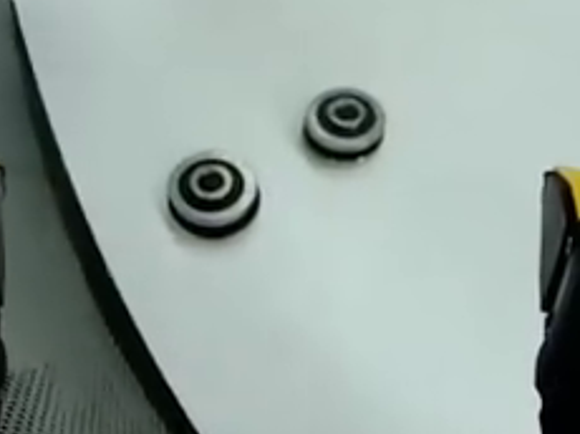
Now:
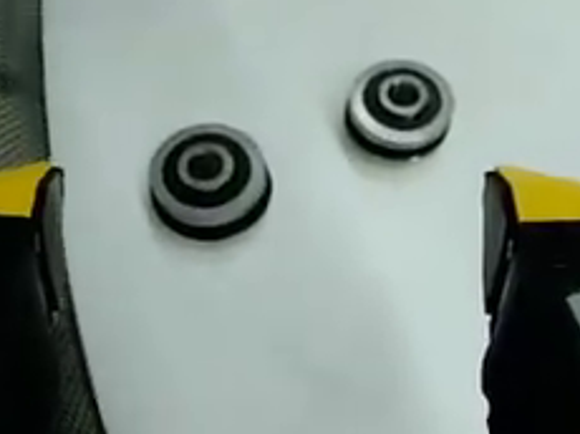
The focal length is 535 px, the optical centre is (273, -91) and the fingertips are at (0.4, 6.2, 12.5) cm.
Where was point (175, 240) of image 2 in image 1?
[190, 239]
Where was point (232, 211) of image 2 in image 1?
[233, 214]
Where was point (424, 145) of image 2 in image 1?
[367, 147]
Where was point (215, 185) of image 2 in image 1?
[220, 195]
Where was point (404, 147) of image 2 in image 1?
[352, 150]
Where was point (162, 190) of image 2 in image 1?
[179, 200]
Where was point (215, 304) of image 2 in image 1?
[230, 290]
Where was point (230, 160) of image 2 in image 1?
[229, 176]
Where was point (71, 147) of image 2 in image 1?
[86, 171]
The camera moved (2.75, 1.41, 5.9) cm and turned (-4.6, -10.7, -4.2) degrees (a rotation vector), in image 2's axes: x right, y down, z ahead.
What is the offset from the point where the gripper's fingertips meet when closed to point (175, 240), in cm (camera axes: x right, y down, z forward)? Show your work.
In image 1: (190, 239)
Lens distortion: noticeable, but triangulation still works here
With the camera's turn undone = (190, 239) rotated by (4.6, 10.7, 4.2) degrees = (271, 175)
Parallax in x = 271 − 175 = 96 px
Pixels from centre = 271 − 273 = -2 px
Depth = (focal length × move right − pixels from centre × move ahead) ÷ parallax = (535 × 2.75 − (-2) × 5.9) ÷ 96 = (1471.25 − (-11.8)) ÷ 96 = 1483.05 ÷ 96 = 15.4 cm
Right of the camera ≈ -3.3 cm
Down from the camera ≈ 11.2 cm
Offset = (right, down, depth) − fingertips = (-3.3, 11.2, 15.4) − (0.4, 6.2, 12.5) = (-3.7, 5.0, 2.9) cm
Between the fingers? no
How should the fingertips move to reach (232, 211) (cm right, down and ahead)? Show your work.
In image 1: (233, 214)
Lens distortion: noticeable, but triangulation still works here
With the camera's turn undone = (233, 214) rotated by (4.6, 10.7, 4.2) degrees = (313, 159)
Parallax in x = 313 − 232 = 81 px
Pixels from centre = 313 − 273 = 40 px
Depth = (focal length × move right − pixels from centre × move ahead) ÷ parallax = (535 × 2.75 − 40 × 5.9) ÷ 81 = (1471.25 − 236) ÷ 81 = 1235.25 ÷ 81 = 15.2 cm
Right of the camera ≈ -1.3 cm
Down from the camera ≈ 9.7 cm
Offset = (right, down, depth) − fingertips = (-1.3, 9.7, 15.2) − (0.4, 6.2, 12.5) = (-1.7, 3.5, 2.7) cm
Between the fingers? no
